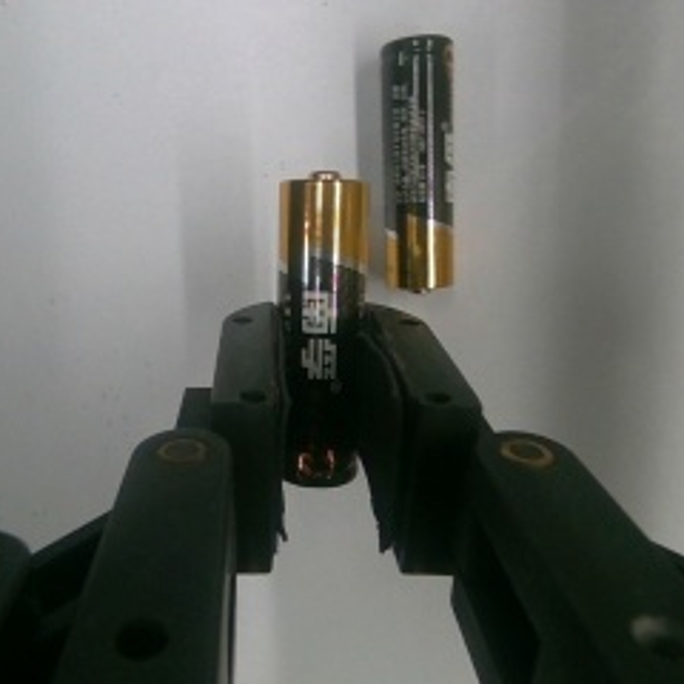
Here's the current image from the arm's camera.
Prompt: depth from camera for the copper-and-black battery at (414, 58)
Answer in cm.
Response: It's 11.8 cm away.

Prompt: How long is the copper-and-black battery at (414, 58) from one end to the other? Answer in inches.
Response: It measures roughly 1.9 in.

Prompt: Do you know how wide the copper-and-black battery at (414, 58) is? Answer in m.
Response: Probably around 0.013 m.

